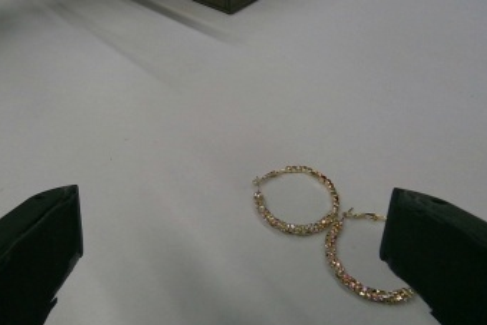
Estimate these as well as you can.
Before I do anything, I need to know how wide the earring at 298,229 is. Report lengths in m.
0.043
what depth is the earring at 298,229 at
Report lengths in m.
0.154
